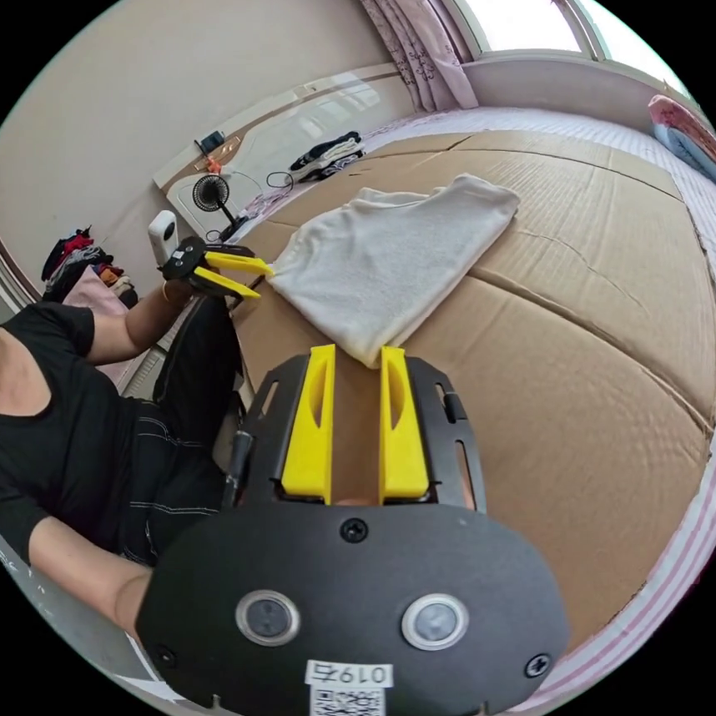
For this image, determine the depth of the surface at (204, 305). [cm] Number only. 66.2
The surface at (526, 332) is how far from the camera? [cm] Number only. 19.0
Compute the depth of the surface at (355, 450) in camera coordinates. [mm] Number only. 207
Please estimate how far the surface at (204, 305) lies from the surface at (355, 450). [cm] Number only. 73.0
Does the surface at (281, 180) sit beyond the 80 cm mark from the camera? Yes
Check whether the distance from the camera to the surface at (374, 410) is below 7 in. No
